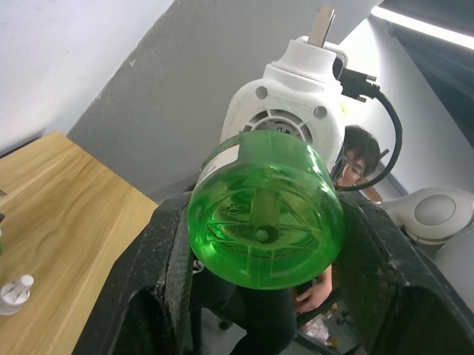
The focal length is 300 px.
**Cutting the print down the middle and keeping only the left piece, would you still have most of the small white cap at pixel (15, 292)?**
yes

**Once the picture is rotated 180 degrees, which would have the smaller top-origin y pixel value, the small white cap at pixel (15, 292) or the green translucent bottle at pixel (265, 216)?**
the small white cap

**If this photo were rotated 90 degrees clockwise, would the small white cap at pixel (15, 292) end up below or above the green translucent bottle at pixel (265, 216)?**
above

**A rangefinder aimed at the small white cap at pixel (15, 292) accidentally measured the green translucent bottle at pixel (265, 216) instead. Is the resulting reading for the small white cap at pixel (15, 292) too low or too high?**
too low

